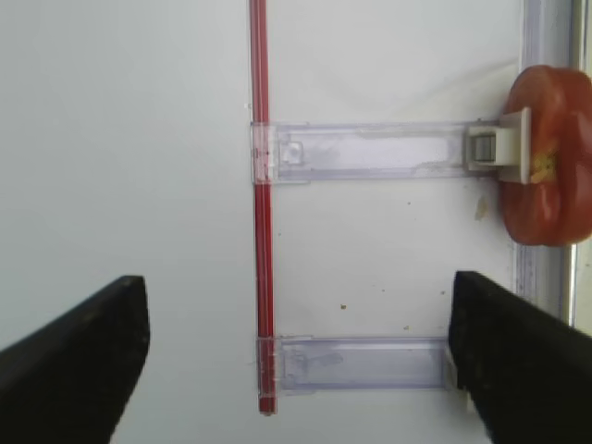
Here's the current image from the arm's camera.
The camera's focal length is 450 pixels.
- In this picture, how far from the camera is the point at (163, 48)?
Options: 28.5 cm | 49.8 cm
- 28.5 cm
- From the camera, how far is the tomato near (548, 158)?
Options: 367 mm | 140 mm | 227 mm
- 227 mm
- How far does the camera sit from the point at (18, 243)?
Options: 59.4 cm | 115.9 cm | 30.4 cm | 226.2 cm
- 30.4 cm
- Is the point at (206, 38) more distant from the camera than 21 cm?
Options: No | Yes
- Yes
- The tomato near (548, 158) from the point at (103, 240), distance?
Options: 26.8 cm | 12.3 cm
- 26.8 cm
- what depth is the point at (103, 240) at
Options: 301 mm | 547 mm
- 301 mm
